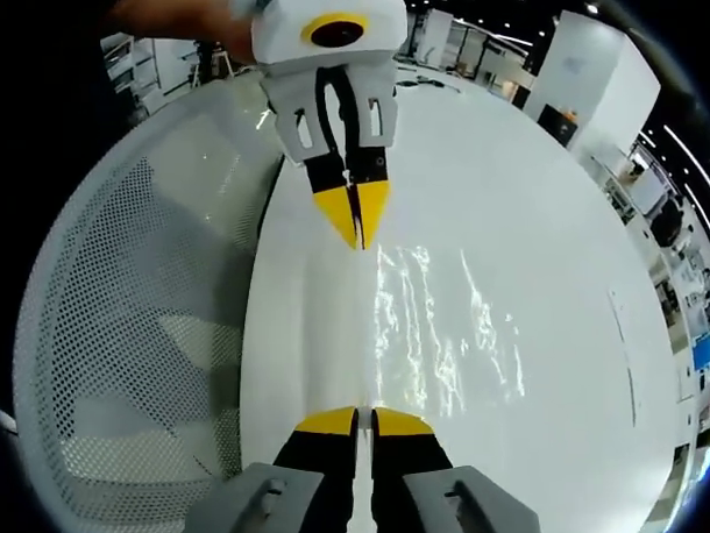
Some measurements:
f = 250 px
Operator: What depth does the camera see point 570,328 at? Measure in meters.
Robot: 0.226 m.
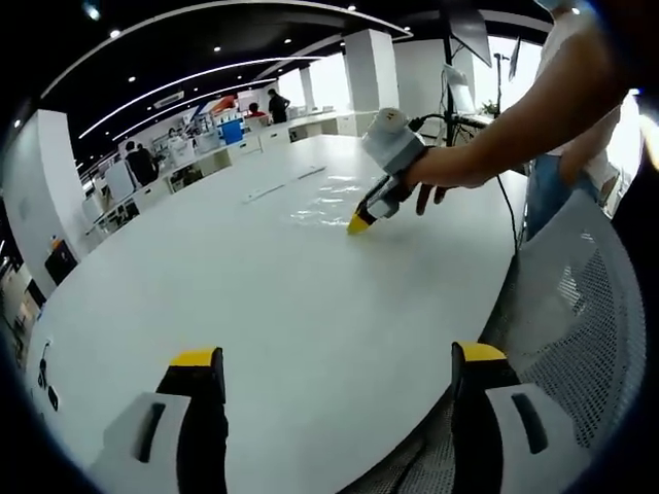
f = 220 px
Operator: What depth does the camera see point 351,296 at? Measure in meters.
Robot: 0.263 m.
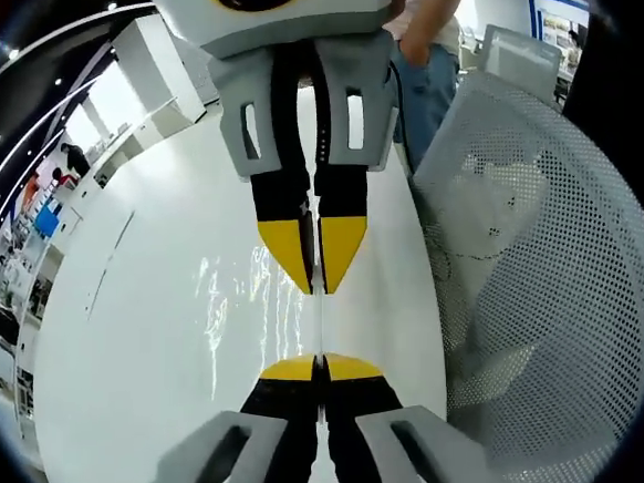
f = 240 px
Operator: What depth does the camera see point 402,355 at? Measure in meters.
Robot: 0.164 m.
